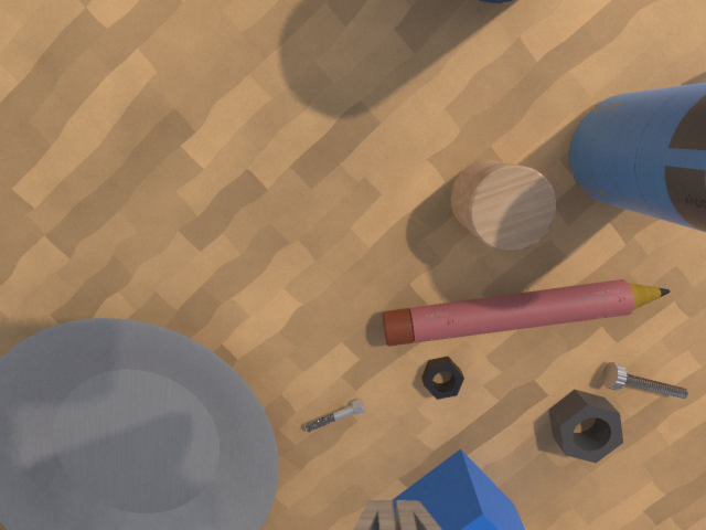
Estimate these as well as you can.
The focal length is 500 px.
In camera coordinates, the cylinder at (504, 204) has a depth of 8.4 in.
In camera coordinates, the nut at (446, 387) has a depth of 11.0 in.
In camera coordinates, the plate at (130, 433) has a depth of 11.3 in.
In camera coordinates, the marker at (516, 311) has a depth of 10.0 in.
